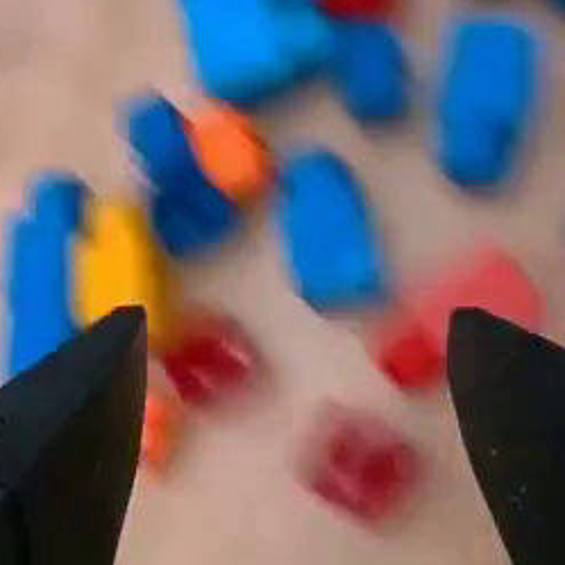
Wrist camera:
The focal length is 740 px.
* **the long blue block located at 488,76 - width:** 3 cm.
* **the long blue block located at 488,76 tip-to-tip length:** 6 cm.
